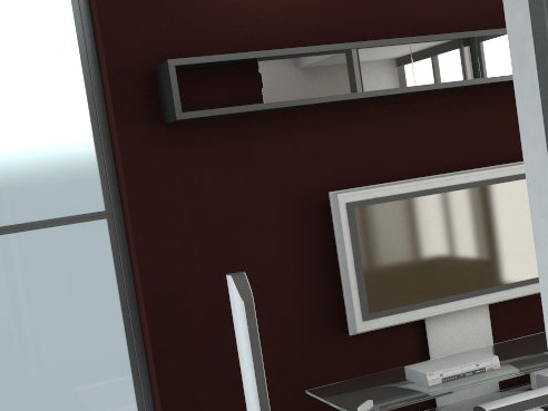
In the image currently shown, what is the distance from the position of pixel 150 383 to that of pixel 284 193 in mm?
1268

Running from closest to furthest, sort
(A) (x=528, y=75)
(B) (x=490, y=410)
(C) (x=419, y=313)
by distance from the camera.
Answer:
(A) (x=528, y=75) → (B) (x=490, y=410) → (C) (x=419, y=313)

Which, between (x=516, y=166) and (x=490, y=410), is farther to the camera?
(x=516, y=166)

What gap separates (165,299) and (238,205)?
638 millimetres

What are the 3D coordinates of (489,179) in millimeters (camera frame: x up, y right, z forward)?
(152, 1264, 5712)

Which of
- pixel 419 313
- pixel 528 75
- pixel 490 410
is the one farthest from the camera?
pixel 419 313

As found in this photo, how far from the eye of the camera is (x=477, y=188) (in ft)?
18.7

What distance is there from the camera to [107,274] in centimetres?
543

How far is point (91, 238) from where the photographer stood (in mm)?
5408

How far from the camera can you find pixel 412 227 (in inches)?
219

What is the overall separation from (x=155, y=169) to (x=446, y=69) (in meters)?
1.70

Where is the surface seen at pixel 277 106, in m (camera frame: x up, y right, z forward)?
(0.52, 0.02, 5.19)

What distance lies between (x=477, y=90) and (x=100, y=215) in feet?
7.64

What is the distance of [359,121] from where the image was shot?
18.6 feet

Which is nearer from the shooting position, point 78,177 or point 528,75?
point 528,75

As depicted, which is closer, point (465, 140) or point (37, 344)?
point (37, 344)

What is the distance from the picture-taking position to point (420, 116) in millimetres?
5787

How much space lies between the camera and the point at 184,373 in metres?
5.34

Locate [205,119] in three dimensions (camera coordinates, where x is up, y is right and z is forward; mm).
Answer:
(460, -362, 5378)

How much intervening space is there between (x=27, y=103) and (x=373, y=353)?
234 cm

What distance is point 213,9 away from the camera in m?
5.40

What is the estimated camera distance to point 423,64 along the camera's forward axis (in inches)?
215

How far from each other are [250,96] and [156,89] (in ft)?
1.67
